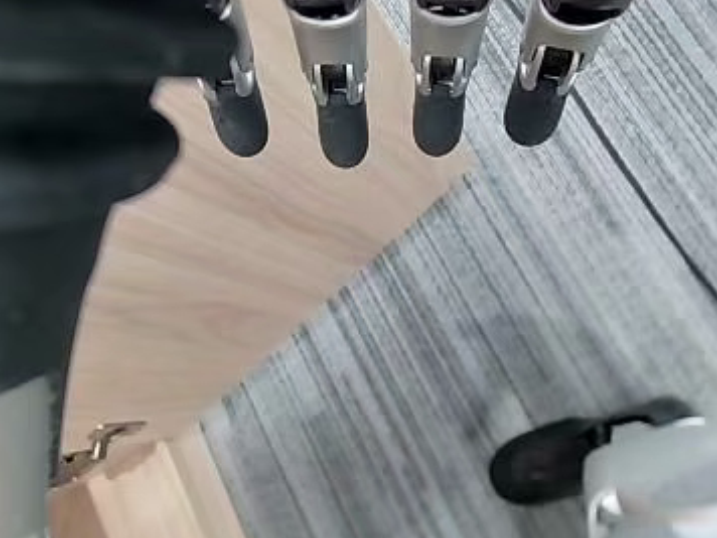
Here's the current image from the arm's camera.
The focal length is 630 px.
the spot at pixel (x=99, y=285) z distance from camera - 36.0 centimetres
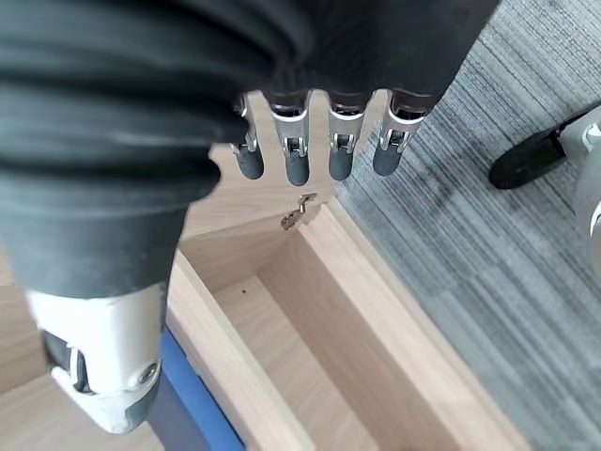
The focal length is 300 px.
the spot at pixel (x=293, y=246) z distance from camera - 78.5 centimetres
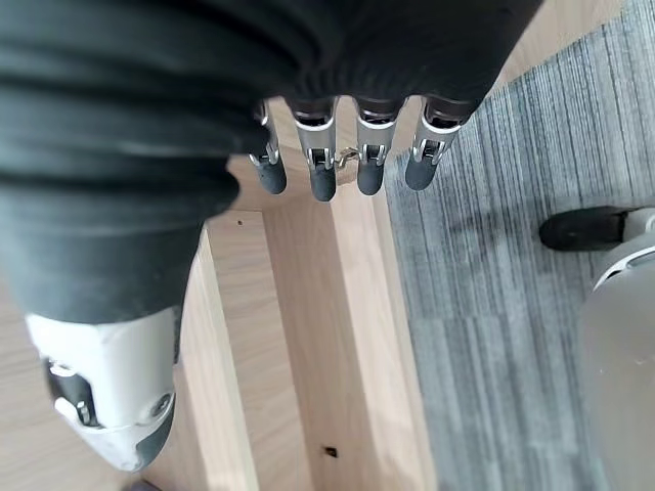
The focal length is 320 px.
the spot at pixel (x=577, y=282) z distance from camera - 52.6 centimetres
